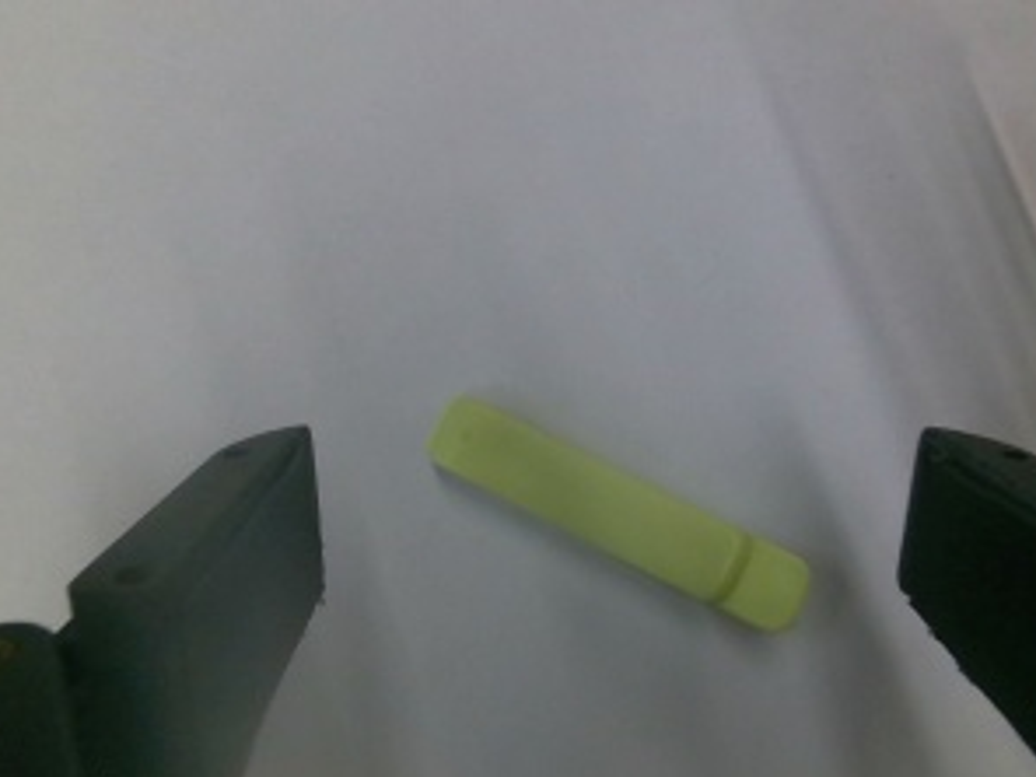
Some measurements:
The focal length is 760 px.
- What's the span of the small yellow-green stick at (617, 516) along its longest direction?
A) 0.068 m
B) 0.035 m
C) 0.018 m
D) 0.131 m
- A) 0.068 m
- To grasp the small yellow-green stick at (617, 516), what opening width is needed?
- 0.014 m
